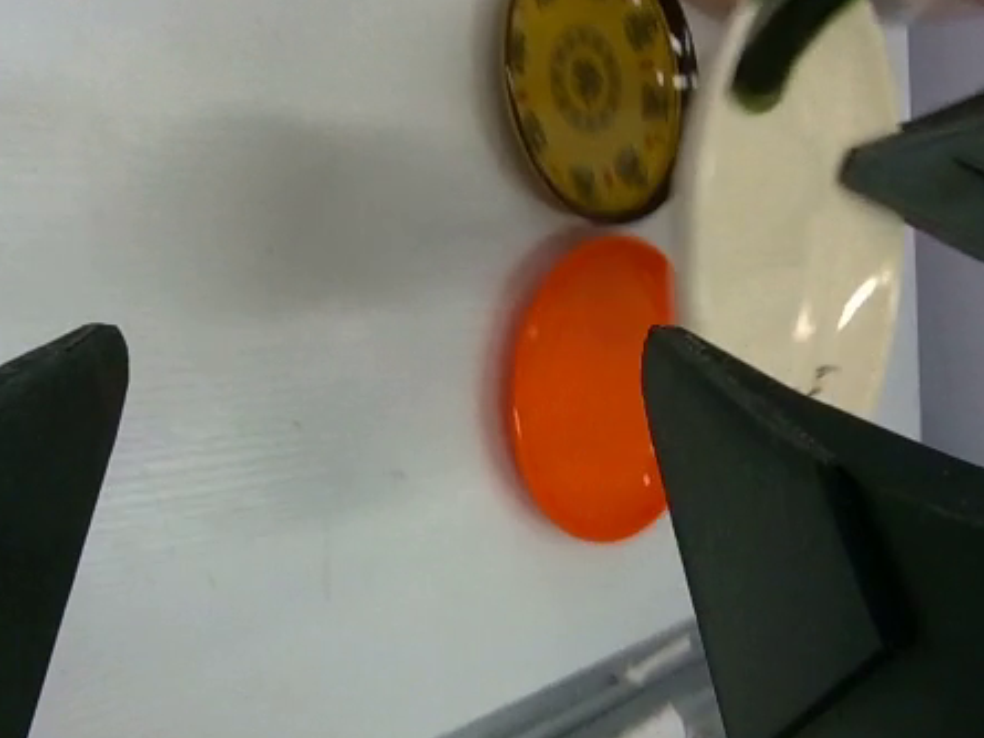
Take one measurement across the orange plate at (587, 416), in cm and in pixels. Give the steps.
Physical size ≈ 14.4 cm
Edges: (578, 537), (592, 237)
Apparent size = √((592 − 578)² + (537 − 237)²) = 300 px
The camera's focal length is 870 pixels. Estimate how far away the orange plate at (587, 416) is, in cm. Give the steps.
Depth = focal length × physical size / apparent size = 870 × 14.4 / 300 = 41.8 cm
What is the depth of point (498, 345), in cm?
39.6
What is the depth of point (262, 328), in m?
0.320
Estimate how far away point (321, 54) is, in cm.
34.1
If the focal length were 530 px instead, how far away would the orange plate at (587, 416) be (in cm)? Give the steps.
Depth = focal length × physical size / apparent size = 530 × 14.4 / 300 = 25.4 cm
